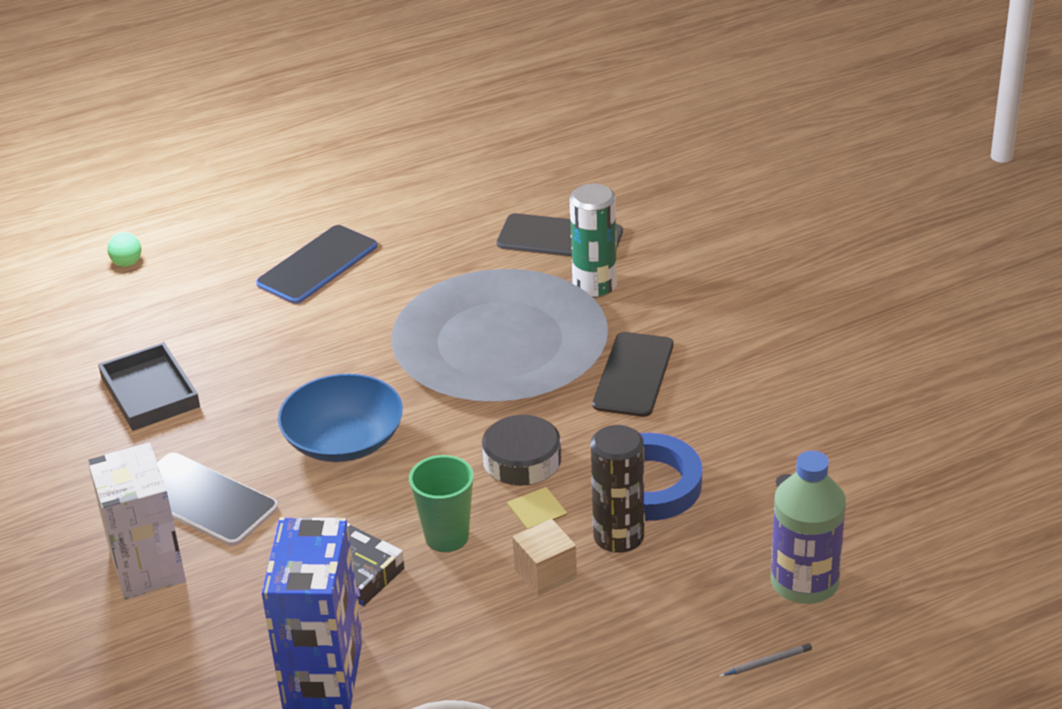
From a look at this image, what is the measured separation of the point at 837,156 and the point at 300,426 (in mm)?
847

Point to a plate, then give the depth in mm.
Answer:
(499, 334), 2262 mm

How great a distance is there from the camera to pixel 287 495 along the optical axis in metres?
2.063

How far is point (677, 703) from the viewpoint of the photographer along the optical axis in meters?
1.810

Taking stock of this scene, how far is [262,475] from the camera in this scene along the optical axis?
6.856ft

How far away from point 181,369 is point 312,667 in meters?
0.547

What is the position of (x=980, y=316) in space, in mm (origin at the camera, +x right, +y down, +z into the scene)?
(526, -44, 2258)

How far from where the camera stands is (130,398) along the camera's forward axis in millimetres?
2199

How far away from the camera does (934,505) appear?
2009mm

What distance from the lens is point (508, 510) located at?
2.030 meters

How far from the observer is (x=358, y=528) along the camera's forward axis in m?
2.017

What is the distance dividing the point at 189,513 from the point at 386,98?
2.855ft

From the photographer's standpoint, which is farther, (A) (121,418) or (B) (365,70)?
(B) (365,70)

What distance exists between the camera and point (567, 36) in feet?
9.277

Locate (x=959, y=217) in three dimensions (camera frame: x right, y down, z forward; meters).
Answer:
(0.538, -0.172, 2.420)

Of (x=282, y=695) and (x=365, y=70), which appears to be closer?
(x=282, y=695)

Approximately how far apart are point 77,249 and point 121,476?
0.621m

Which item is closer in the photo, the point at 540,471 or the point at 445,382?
the point at 540,471

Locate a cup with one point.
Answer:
(443,501)
